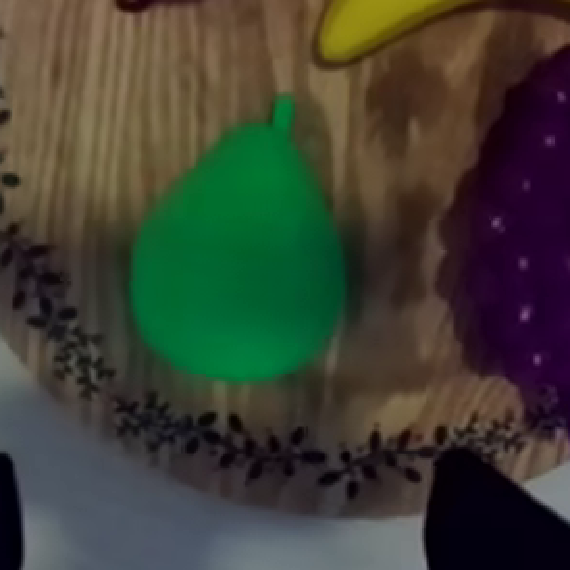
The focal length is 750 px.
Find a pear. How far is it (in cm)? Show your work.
Location: (237, 253)
Opposite edges: (198, 164), (271, 377)
Apparent size = sqrt((271 - 198)^2 + (377 - 164)^2) = 225 px
Real size: about 7.1 cm
Depth = focal length * real size / apparent size = 750 * 7.1 / 225 = 23.7 cm
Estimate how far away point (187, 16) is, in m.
0.254
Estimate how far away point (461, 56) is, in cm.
25.0
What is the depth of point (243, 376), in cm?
23.8
